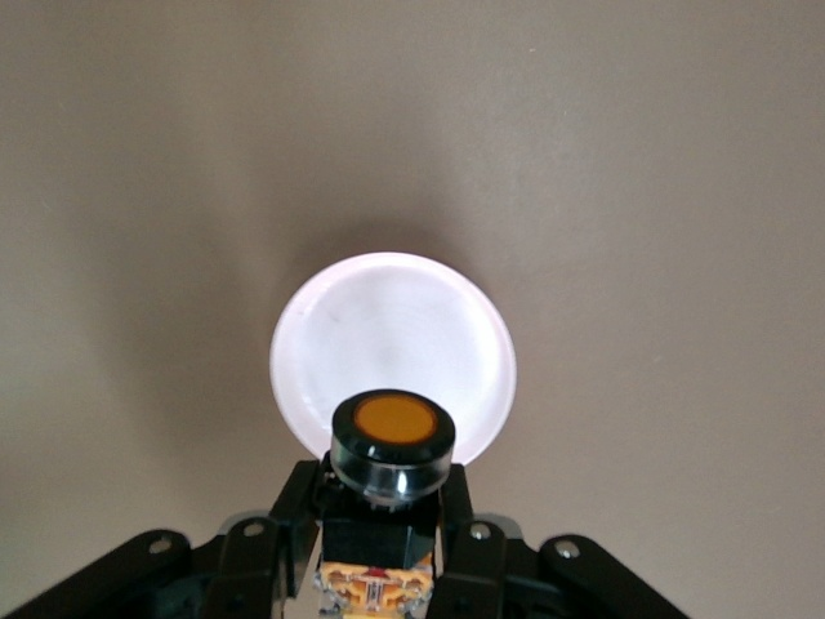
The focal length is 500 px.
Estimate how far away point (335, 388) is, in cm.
39.8
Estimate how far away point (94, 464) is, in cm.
43.9
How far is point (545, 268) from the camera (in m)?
0.367
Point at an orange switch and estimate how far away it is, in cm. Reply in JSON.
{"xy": [391, 446], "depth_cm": 12.9}
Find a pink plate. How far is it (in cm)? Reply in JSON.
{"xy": [393, 351], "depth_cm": 38.6}
